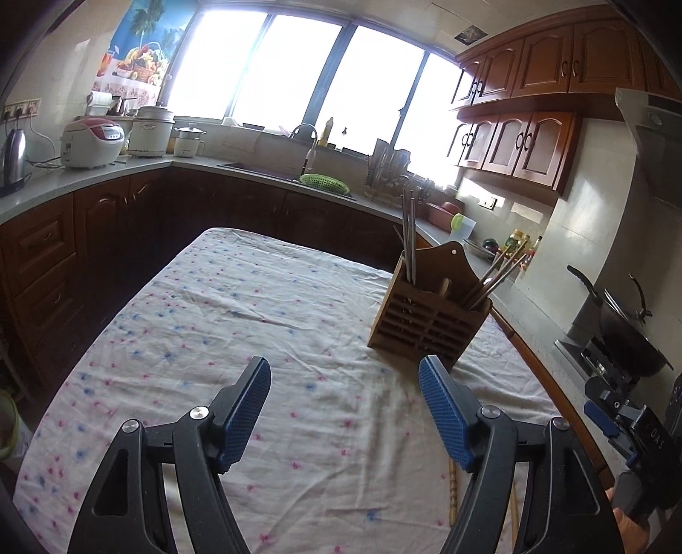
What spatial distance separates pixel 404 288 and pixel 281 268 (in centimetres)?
27.6

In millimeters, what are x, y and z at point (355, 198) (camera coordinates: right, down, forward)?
(62, -537, 1493)

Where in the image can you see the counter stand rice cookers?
(92, 143)

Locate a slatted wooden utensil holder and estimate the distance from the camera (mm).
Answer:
(429,324), 389 mm

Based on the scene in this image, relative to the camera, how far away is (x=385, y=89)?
1.648 meters

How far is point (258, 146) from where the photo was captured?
5.115ft

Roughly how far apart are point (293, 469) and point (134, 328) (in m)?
0.252

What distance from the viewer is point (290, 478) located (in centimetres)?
18.5

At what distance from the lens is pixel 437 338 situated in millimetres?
397

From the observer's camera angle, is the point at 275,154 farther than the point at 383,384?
Yes

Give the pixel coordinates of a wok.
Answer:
(627, 333)

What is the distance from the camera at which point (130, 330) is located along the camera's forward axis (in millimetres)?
247

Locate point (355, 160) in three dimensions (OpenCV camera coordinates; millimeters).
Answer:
(71, -906, 1700)

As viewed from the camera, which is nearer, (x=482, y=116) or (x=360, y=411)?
(x=360, y=411)

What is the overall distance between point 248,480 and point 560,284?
1.164m

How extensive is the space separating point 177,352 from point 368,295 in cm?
39.5

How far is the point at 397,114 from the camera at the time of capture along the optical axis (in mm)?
1769

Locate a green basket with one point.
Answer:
(324,182)

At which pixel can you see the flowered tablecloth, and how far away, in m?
(239,324), 0.346 m

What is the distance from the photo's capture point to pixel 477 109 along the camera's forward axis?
130.1cm

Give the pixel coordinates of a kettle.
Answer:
[11, 156]

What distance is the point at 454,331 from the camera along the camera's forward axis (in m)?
0.390

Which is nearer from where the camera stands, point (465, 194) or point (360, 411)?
point (360, 411)
